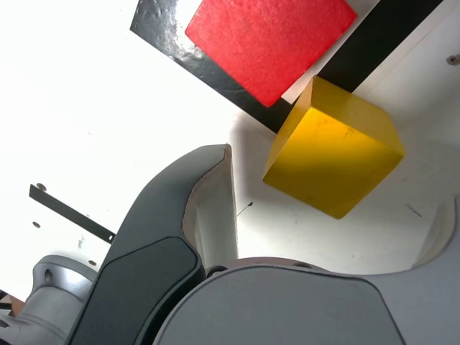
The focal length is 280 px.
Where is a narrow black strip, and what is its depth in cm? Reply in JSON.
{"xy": [393, 18], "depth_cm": 11.1}
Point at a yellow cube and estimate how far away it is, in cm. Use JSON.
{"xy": [338, 145], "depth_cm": 10.5}
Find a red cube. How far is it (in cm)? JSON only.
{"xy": [264, 42], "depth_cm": 9.1}
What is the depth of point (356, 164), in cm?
10.7
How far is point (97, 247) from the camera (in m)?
0.273
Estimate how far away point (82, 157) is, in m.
0.205
